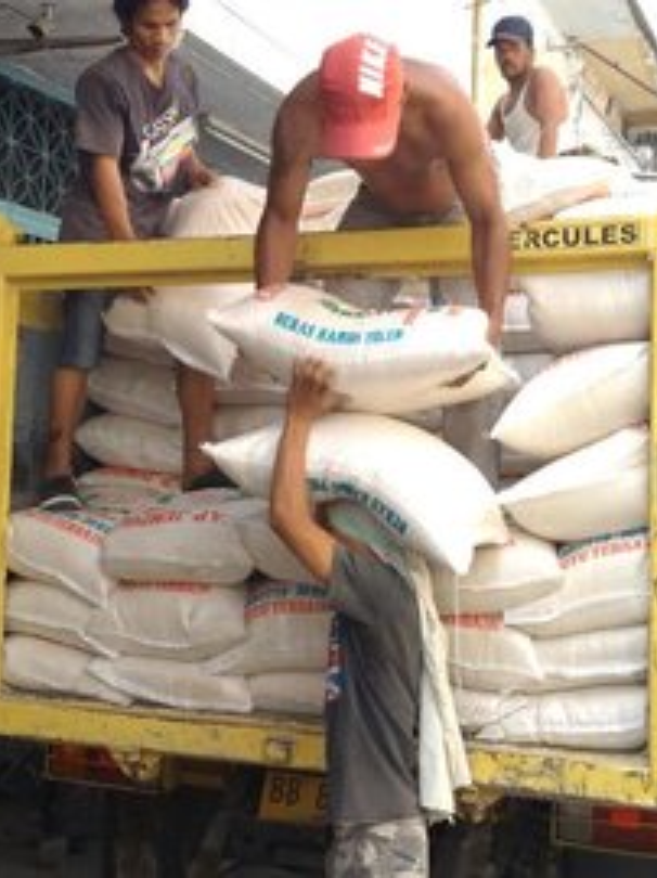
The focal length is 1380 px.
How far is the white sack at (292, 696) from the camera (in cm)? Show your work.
Edges: (247, 688), (326, 688)
Physical size ≈ 18.3 cm
Size in the image = 326 - 247 = 79 px
Distance = focal length * physical size / size in the image = 1380 * 18.3 / 79 = 319.7 cm
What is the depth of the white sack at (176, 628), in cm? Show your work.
Edges: (93, 619), (245, 625)
Physical size ≈ 36.5 cm
Size in the image = sqrt((245 - 93)^2 + (625 - 619)^2) = 152 px
Distance = focal length * physical size / size in the image = 1380 * 36.5 / 152 = 331.4 cm
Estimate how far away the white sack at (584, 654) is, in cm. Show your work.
Edges: (539, 665), (648, 649)
Physical size ≈ 23.3 cm
Size in the image = sqrt((648 - 539)^2 + (665 - 649)^2) = 110 px
Distance = focal length * physical size / size in the image = 1380 * 23.3 / 110 = 292.3 cm
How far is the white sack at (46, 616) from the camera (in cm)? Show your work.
Edges: (5, 598), (93, 619)
Physical size ≈ 22.9 cm
Size in the image = sqrt((93 - 5)^2 + (619 - 598)^2) = 90 px
Distance = focal length * physical size / size in the image = 1380 * 22.9 / 90 = 351.1 cm
